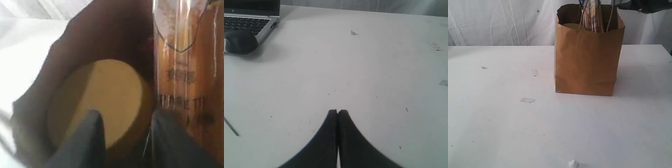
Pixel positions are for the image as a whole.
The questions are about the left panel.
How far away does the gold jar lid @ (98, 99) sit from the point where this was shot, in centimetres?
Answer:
27.7 centimetres.
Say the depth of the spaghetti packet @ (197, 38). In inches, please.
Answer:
9.3 inches.
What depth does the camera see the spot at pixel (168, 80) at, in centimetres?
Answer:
25.7 centimetres.
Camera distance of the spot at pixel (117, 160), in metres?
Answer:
0.251 metres.
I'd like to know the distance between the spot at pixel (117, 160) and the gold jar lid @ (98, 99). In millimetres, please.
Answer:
53 millimetres.
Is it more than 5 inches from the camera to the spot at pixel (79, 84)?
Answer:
Yep.
